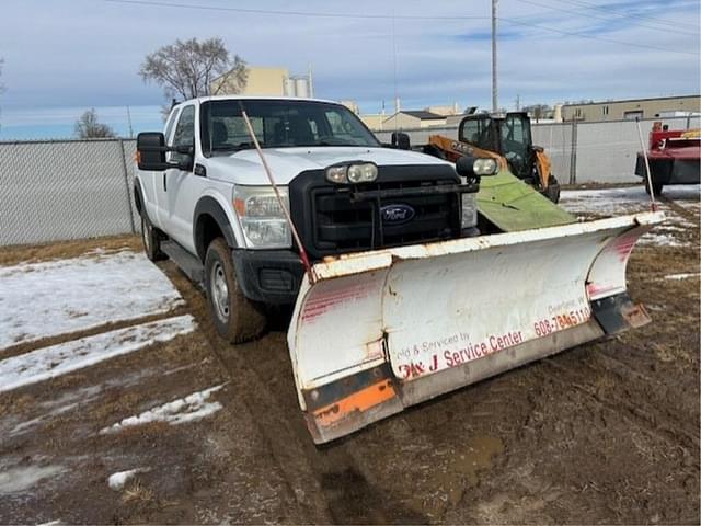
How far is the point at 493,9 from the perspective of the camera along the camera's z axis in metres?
27.6

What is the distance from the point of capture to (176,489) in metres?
3.03

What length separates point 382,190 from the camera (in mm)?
3959

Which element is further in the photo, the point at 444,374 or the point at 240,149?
the point at 240,149

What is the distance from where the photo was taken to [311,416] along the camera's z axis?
9.98 feet

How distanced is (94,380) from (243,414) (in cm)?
147

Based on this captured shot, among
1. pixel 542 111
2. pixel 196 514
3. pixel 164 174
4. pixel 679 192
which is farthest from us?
pixel 542 111

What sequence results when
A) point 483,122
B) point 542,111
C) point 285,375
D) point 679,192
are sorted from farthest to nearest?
point 542,111 → point 679,192 → point 483,122 → point 285,375

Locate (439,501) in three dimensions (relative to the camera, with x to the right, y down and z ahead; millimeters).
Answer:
(445, 1188, 2881)

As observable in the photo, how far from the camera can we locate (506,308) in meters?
4.09

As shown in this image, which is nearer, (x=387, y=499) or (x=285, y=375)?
(x=387, y=499)

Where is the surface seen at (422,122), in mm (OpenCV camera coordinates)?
(8796, -17256, 70812)

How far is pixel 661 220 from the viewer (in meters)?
4.39

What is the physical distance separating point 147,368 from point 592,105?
239 feet

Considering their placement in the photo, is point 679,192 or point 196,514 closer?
point 196,514

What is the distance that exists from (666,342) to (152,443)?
4.11m

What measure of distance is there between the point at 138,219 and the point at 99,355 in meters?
8.74

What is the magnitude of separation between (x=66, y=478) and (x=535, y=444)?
2651mm

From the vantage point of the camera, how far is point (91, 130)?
35.2 metres

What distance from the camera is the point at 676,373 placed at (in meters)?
4.25

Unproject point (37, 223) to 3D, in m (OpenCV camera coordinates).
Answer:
(-6.58, -0.84, 12.16)

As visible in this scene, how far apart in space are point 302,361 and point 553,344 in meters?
2.05

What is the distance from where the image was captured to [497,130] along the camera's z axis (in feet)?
44.4
